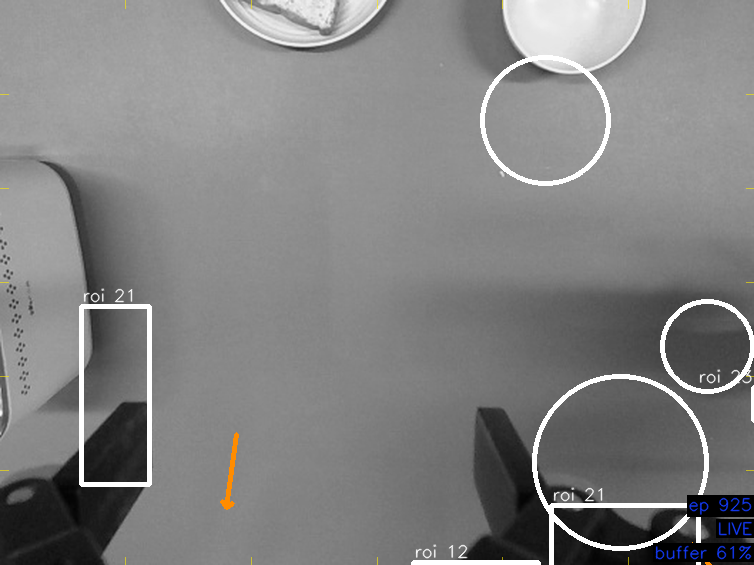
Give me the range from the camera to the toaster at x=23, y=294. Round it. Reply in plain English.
The range from the camera to the toaster at x=23, y=294 is 49cm.
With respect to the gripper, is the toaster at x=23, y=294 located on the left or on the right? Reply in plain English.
To line up with the toaster at x=23, y=294, the gripper must shift left.
